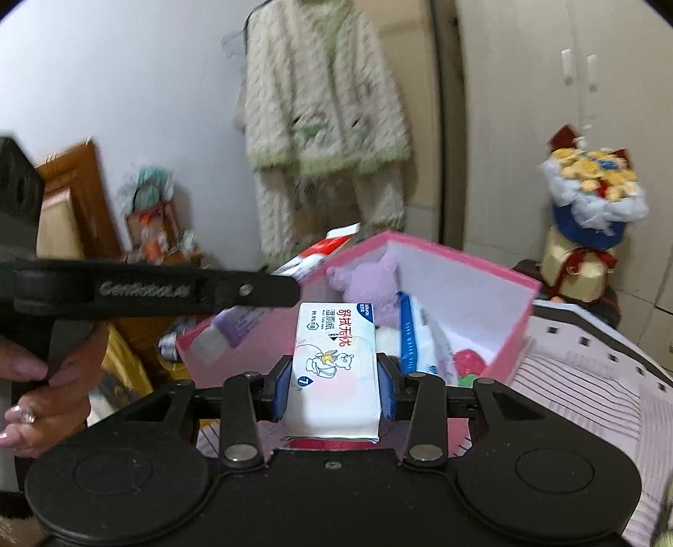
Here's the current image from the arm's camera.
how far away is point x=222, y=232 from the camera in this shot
about 1.482 meters
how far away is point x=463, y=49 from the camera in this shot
about 0.662 meters
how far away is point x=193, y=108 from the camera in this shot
about 1.121 meters
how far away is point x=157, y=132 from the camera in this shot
about 1.074 meters
